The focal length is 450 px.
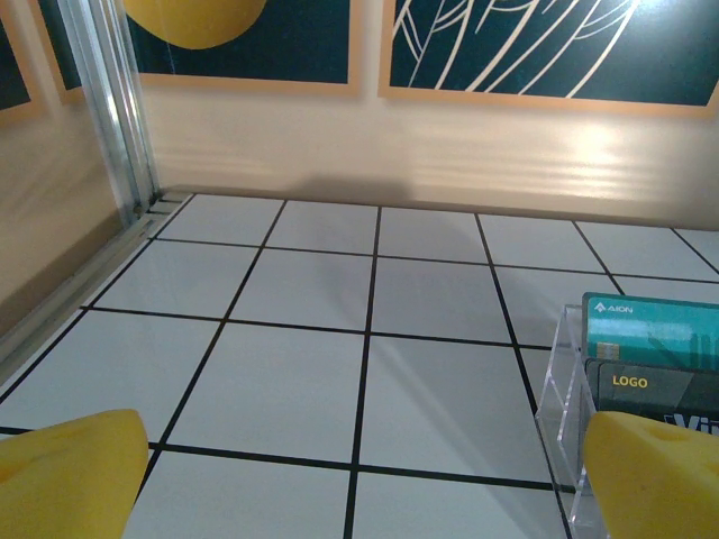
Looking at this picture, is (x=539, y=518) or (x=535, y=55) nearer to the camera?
(x=539, y=518)

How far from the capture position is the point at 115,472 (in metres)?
0.08

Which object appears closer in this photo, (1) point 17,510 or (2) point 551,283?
(1) point 17,510

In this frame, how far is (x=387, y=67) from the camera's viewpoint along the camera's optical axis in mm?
432

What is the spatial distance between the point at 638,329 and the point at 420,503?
13.7cm

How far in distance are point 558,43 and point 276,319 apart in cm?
35.9

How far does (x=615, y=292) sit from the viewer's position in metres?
0.35

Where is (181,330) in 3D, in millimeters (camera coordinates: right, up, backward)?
(-118, -39, -297)

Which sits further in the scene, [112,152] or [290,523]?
[112,152]

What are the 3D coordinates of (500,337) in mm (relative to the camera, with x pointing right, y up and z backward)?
(98, -45, -304)

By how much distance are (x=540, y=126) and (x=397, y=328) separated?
282mm

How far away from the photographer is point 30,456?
0.231 feet

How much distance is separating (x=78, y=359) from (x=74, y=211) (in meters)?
0.22

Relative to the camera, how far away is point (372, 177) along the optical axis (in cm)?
49.1

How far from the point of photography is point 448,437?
236mm

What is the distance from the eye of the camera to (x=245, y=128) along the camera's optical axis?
18.68 inches

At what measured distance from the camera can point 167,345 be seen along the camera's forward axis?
0.28 meters

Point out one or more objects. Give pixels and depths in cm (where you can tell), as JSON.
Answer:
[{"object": "teal-green card", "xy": [656, 331], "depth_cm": 21.8}, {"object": "dark grey card", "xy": [662, 391], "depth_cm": 19.8}, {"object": "clear plastic rack", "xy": [563, 387]}]
